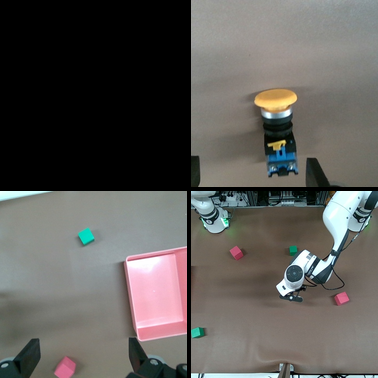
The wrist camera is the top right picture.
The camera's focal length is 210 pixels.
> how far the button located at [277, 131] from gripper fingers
1.7 inches
